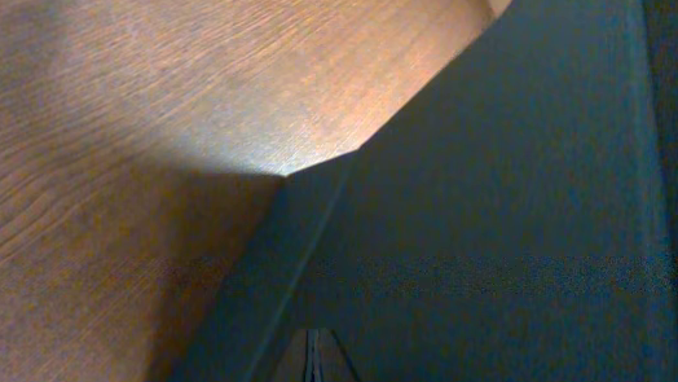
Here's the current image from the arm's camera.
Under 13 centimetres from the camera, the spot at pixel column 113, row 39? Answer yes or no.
no
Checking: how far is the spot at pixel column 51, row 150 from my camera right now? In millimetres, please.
~222 millimetres
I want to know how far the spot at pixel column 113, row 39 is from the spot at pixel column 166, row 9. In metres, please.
~0.050 metres
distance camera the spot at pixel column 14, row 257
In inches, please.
~7.9 inches
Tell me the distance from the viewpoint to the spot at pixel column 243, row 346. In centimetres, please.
~21.3 centimetres
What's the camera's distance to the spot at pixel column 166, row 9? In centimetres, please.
~29.2 centimetres
